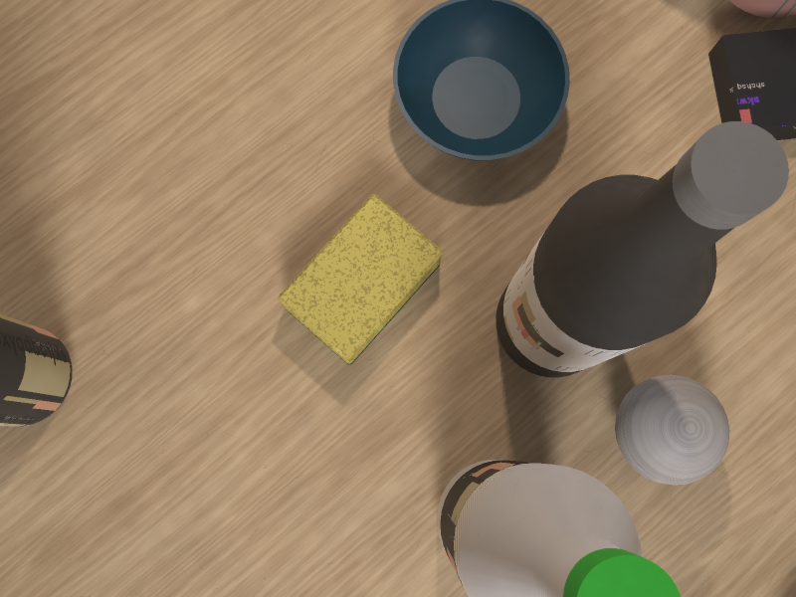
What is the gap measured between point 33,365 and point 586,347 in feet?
1.038

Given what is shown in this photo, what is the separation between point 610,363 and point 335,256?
0.196m

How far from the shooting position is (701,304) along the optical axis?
354mm

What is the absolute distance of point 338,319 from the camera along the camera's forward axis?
508mm

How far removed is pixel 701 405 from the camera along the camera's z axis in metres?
0.472

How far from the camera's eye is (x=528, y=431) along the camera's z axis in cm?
53.0

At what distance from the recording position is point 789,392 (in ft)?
1.758

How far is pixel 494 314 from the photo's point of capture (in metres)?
0.545

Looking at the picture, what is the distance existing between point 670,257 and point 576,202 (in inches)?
2.62

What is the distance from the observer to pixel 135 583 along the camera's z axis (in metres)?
0.512

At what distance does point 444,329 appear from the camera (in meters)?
0.543

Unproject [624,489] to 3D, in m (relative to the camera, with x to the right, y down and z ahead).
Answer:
(0.147, 0.123, 0.524)

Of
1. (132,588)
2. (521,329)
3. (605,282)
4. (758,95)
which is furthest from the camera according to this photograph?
(758,95)

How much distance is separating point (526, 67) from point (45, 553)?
0.454m

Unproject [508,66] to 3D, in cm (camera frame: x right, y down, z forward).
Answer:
(7.8, -16.4, 57.2)

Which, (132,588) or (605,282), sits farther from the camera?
(132,588)
